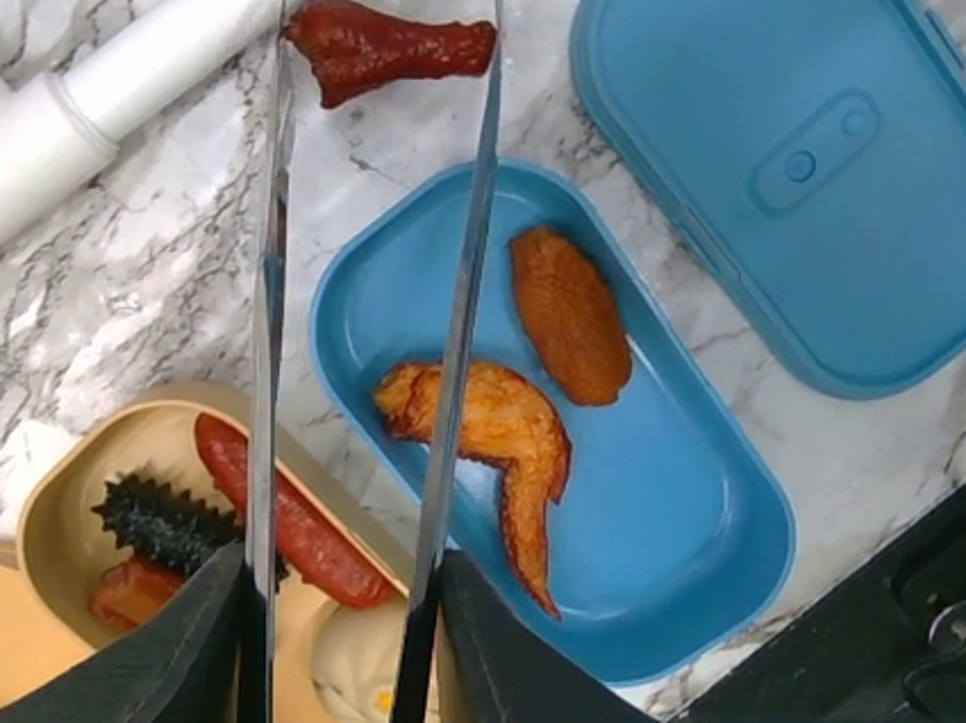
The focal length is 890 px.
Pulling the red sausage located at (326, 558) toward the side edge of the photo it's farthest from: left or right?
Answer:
Right.
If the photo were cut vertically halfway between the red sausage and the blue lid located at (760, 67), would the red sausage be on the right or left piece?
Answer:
Left.
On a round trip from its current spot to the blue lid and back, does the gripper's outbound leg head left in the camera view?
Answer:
No.
